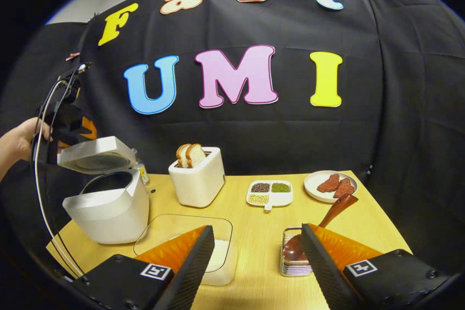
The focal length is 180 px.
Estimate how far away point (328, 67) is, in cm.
71.5
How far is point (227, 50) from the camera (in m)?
0.67
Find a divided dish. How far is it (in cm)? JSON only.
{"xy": [270, 193], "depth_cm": 60.1}
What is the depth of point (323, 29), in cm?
64.1
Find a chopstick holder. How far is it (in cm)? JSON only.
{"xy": [291, 264], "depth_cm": 25.8}
